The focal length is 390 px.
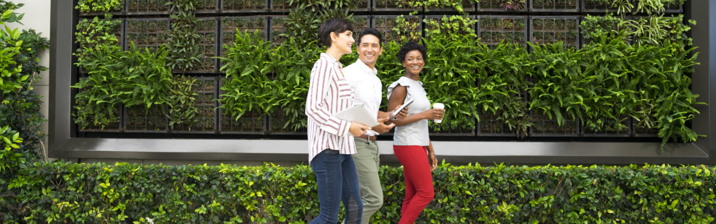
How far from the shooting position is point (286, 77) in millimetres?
5137

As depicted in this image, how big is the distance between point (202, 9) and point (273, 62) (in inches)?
55.3

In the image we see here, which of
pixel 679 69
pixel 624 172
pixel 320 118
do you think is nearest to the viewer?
pixel 320 118

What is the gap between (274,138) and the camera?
5.44 metres

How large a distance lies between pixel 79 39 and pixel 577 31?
22.4ft

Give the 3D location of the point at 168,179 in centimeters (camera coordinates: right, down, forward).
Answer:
(-215, 76, 443)

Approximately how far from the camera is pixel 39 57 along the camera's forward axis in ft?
18.1

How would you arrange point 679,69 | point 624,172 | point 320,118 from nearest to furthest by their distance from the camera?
point 320,118, point 624,172, point 679,69

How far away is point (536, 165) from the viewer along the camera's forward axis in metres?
5.15

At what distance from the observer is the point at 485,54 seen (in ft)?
16.5

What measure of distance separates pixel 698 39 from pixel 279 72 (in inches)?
214

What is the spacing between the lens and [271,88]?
5121mm

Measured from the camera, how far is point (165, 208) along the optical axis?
4.49 metres

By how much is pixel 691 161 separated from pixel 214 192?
5.89 m

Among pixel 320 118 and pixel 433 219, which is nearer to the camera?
pixel 320 118

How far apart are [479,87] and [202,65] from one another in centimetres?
378

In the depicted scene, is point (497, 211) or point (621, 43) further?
point (621, 43)

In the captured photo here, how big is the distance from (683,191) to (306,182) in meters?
3.97

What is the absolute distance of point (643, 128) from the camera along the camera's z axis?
5184 mm

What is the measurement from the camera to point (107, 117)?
5.57 metres

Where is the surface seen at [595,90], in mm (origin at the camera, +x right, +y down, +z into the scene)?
(3046, -277, 5016)

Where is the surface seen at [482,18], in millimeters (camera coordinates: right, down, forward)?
(1674, -1260, 5266)
